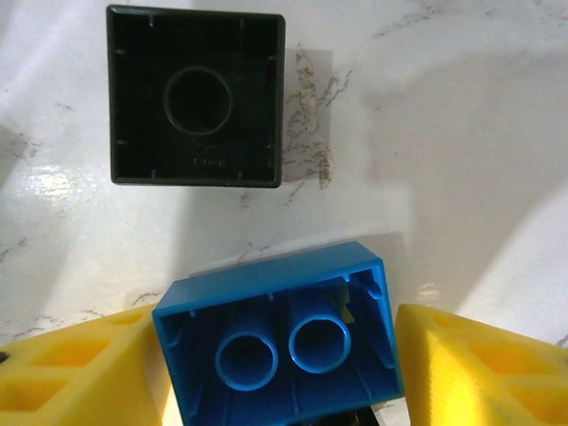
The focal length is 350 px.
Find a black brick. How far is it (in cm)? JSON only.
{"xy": [196, 97], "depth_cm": 6.6}
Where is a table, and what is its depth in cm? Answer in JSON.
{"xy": [461, 160], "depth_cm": 9.3}
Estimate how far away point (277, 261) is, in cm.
8.9
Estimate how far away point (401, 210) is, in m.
0.094
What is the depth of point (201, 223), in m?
0.090
